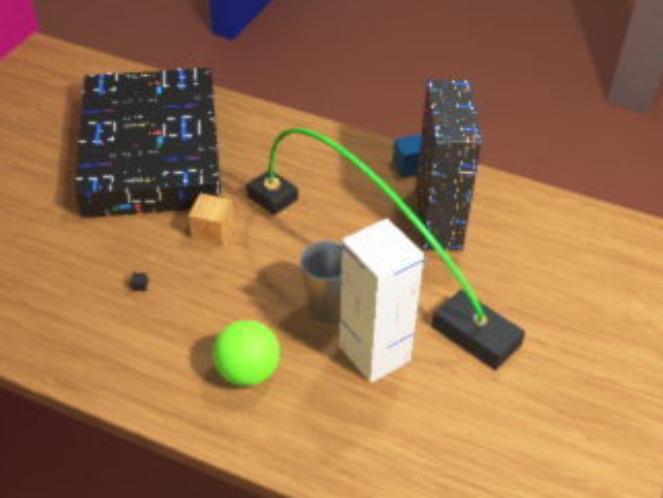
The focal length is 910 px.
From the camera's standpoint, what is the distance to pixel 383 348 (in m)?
1.15

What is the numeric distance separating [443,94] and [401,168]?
0.666 ft

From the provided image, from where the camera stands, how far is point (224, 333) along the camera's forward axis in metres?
1.15

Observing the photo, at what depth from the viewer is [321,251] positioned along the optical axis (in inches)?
48.73

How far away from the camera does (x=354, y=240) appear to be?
1082 millimetres

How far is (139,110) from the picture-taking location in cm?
150.4

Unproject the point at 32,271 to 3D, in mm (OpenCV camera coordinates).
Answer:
(-432, 33, 1321)

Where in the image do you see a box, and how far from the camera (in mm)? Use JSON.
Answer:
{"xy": [147, 143], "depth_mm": 1445}

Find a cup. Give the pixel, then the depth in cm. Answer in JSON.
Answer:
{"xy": [317, 288], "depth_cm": 119.9}

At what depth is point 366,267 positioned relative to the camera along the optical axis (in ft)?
3.47

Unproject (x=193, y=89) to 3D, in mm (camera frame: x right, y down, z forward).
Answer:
(-231, -265, 1545)

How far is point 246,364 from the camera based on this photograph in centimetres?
113.1

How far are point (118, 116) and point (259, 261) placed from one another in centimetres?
36.4

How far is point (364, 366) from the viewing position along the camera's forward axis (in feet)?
3.88

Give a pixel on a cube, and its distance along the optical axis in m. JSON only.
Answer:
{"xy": [211, 220], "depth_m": 1.329}

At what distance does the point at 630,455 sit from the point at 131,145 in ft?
2.85
